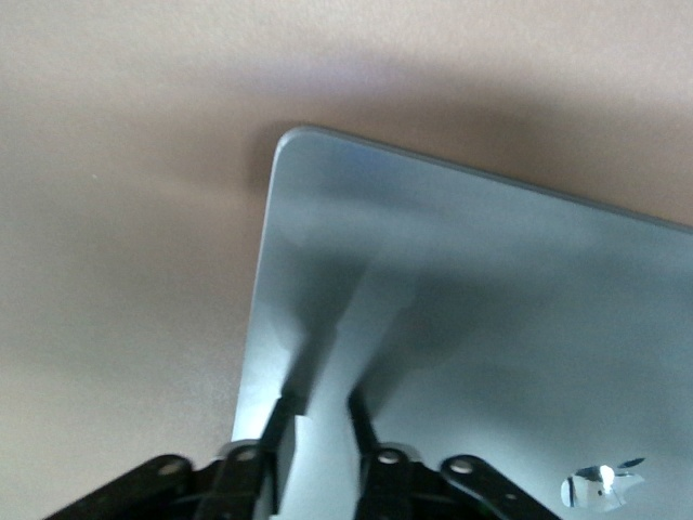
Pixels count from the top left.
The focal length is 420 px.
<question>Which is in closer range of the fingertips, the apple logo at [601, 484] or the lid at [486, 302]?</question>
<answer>lid</answer>
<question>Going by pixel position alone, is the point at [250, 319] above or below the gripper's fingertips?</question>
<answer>above</answer>
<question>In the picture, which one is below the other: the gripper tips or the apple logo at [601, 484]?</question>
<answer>the apple logo at [601, 484]</answer>
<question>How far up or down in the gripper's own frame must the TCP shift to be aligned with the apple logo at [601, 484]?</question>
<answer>3.6 cm down</answer>
